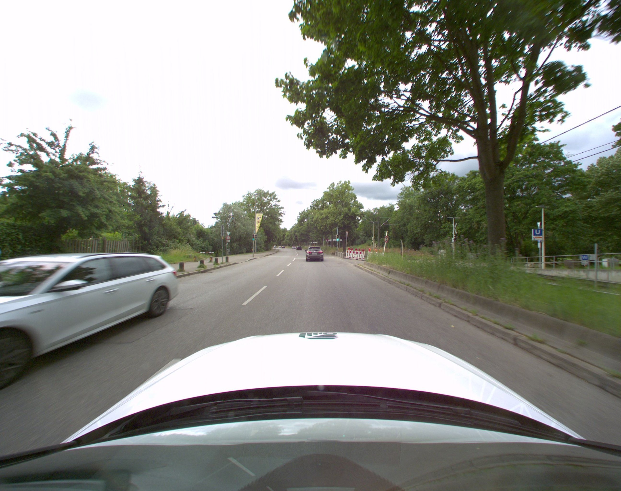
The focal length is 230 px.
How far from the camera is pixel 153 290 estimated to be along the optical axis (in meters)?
5.01

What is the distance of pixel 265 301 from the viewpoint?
661 cm

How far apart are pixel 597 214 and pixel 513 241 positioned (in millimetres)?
9738

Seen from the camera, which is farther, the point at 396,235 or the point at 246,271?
the point at 396,235

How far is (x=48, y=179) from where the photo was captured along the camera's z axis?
13230 millimetres

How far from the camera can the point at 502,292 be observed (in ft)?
14.8

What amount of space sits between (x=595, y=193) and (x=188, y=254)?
5049cm

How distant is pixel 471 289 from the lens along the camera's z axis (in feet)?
17.9

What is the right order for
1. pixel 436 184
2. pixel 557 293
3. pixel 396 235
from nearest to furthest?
pixel 557 293 → pixel 436 184 → pixel 396 235

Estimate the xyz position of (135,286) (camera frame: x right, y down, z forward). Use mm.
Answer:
(-3477, 801, 4491)

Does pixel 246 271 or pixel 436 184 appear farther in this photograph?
pixel 246 271

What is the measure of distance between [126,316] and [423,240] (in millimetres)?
48233

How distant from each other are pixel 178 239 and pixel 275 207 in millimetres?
39191

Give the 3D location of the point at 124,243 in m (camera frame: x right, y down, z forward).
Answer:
(-17.38, -0.05, 21.17)

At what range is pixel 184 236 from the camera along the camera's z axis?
34.1 metres

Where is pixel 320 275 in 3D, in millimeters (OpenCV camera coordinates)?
(303, 1601, 11859)

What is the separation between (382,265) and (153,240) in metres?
23.2

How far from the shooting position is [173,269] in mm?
5898

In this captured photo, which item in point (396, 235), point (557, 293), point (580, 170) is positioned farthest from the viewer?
point (396, 235)

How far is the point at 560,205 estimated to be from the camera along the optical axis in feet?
79.5

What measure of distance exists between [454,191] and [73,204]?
39.7 metres

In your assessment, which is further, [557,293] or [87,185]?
[87,185]

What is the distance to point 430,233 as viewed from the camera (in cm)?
4387
